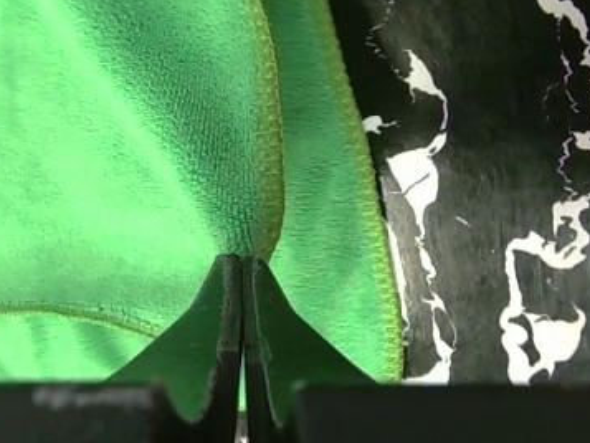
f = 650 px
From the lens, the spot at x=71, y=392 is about 3.4 centimeters away.
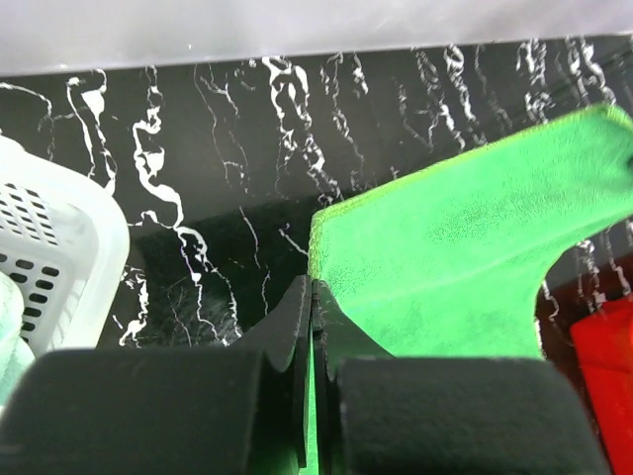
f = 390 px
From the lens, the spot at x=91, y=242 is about 19.9 centimeters away.
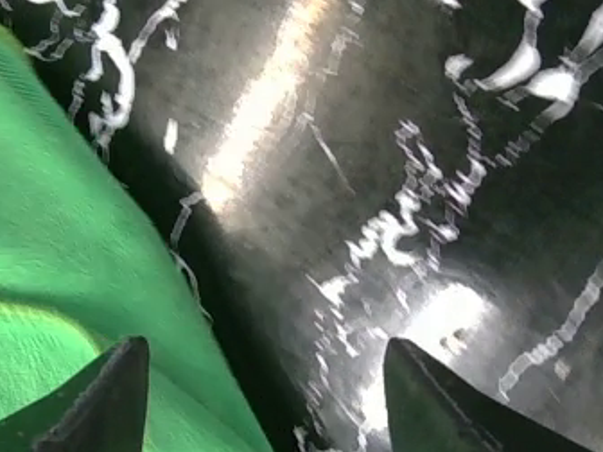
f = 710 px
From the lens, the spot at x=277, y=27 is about 19.4 centimeters away.
